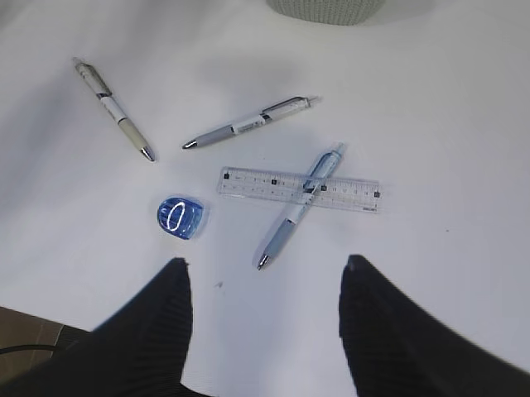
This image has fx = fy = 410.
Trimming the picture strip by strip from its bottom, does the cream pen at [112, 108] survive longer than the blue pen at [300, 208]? Yes
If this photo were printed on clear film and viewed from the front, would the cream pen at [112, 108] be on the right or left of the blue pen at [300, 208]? Left
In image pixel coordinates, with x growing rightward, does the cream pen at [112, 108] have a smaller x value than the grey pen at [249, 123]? Yes
